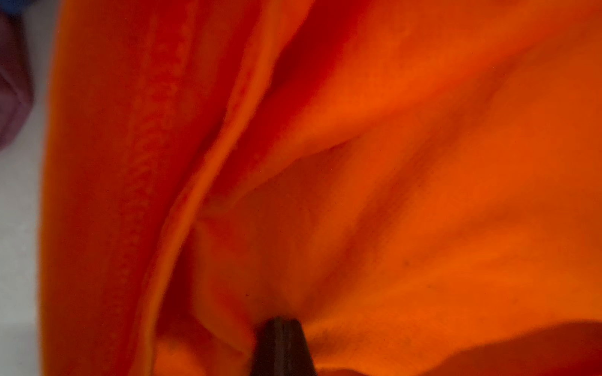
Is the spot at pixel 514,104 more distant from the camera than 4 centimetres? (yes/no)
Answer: Yes.
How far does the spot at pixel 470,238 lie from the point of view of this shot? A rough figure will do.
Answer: Roughly 8 centimetres.
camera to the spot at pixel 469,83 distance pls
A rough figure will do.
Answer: Roughly 7 centimetres.
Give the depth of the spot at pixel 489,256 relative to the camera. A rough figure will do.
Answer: Roughly 8 centimetres.
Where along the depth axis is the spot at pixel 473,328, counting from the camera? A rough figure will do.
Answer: Roughly 9 centimetres.
